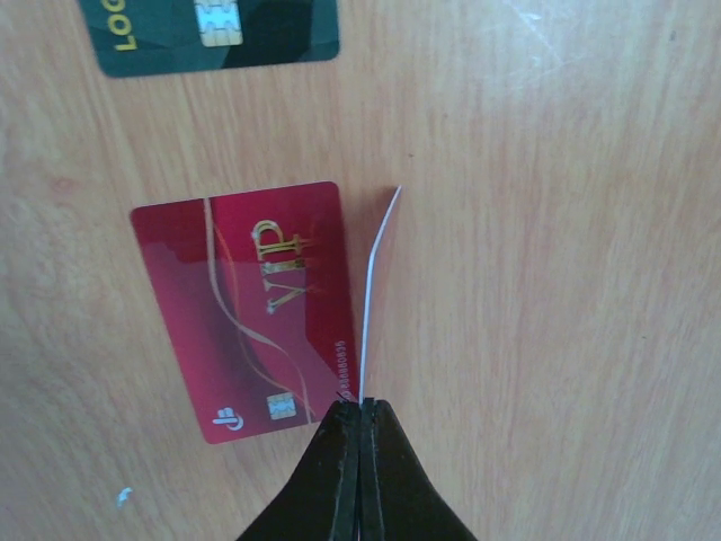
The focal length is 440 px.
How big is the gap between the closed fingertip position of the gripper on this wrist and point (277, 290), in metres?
0.05

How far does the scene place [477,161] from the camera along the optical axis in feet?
0.41

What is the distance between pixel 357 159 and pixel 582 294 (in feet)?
0.32

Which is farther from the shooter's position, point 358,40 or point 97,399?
point 97,399

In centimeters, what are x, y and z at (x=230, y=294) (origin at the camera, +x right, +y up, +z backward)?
(-3.6, -0.8, -12.6)

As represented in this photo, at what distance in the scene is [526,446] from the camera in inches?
7.43

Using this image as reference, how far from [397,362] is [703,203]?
0.12 meters

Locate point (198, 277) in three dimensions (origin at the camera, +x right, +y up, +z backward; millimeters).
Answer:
(-44, -3, -122)

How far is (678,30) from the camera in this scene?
0.12 meters

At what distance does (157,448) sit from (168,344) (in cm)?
4.2

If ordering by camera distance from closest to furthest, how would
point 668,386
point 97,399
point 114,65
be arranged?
1. point 114,65
2. point 97,399
3. point 668,386

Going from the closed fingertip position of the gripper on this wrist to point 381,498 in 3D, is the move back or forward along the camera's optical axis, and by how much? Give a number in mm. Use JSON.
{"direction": "back", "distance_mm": 38}

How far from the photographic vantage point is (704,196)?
14.9 centimetres

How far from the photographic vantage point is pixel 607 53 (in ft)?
0.39

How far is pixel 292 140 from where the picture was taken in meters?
0.11

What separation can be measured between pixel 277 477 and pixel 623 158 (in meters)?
0.16

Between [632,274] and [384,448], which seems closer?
[384,448]

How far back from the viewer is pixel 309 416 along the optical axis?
154 mm

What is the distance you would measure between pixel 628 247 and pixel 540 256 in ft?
0.11

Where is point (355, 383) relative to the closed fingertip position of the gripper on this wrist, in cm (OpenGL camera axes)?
(-0.1, -0.6, -5.6)

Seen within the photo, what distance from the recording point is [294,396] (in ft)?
0.49

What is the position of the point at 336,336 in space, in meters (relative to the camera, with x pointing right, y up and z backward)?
(-0.007, -0.022, -0.141)

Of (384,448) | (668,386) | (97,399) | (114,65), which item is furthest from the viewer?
(668,386)

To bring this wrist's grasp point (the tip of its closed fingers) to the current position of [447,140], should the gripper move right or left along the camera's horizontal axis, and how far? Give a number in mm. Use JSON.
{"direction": "right", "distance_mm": 24}

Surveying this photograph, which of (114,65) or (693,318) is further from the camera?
(693,318)

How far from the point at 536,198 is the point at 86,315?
5.30 inches

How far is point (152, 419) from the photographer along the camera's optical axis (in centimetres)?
14.0
